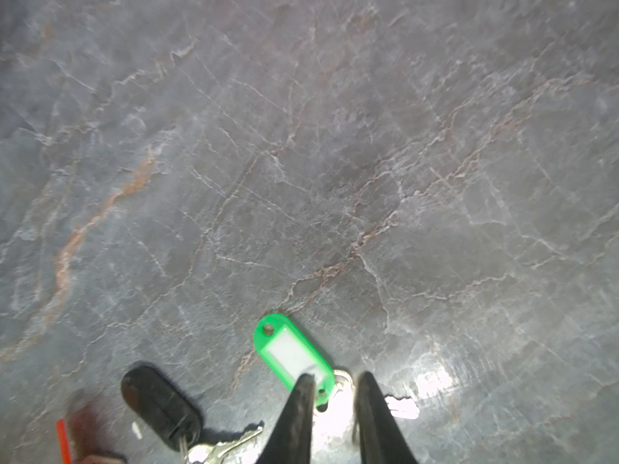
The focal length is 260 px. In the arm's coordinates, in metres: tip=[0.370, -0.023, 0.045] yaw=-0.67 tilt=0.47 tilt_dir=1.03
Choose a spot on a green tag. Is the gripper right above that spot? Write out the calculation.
Green tag: at (285, 350)
Spot straight below the gripper: (342, 338)
Offset right in the picture ≈ -0.028 m
Offset up in the picture ≈ -0.005 m
Picture right, in the arm's axes = (cos(yaw), sin(yaw)) = (cos(-0.67), sin(-0.67)) = (0.784, -0.621)
Picture up, in the arm's axes = (-sin(yaw), cos(yaw)) = (0.621, 0.784)
Move = offset right × picture right + offset up × picture up = -0.028 × (0.784, -0.621) + (-0.005) × (0.621, 0.784) = (-0.025, 0.013) m
Target = tip + move = (0.370, -0.023) + (-0.025, 0.013) = (0.345, -0.010) m
Distance to move = √((-0.025)² + 0.013²) = 0.028 m
Lined up (within 0.02 m)? 0.028 ≥ 0.02, so no
